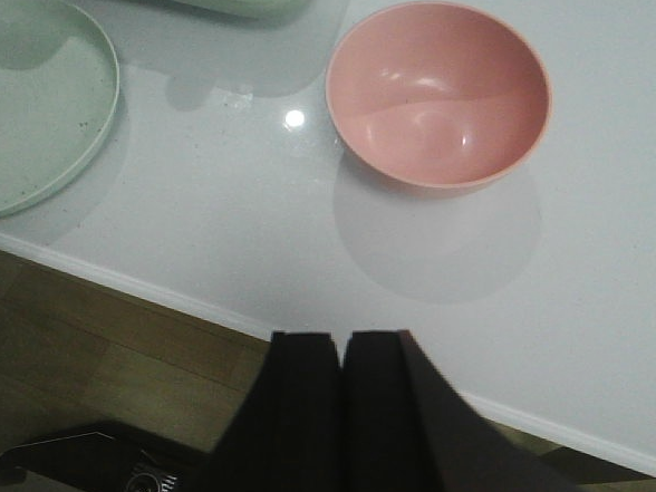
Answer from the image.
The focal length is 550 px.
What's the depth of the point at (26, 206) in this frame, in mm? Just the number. 349
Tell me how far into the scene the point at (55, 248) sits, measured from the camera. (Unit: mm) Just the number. 350
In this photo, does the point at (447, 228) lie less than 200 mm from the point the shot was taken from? No
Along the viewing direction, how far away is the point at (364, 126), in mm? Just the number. 364
